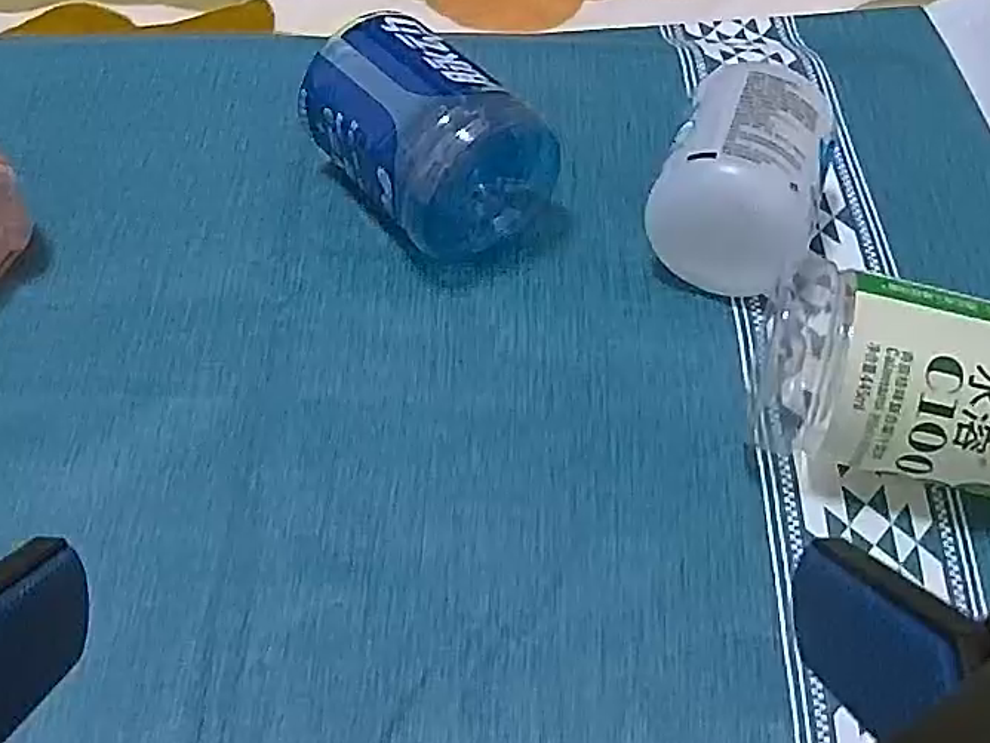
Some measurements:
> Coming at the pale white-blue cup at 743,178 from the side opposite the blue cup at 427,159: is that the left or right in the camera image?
Right.
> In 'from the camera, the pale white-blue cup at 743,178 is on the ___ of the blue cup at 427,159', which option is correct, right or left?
Right.
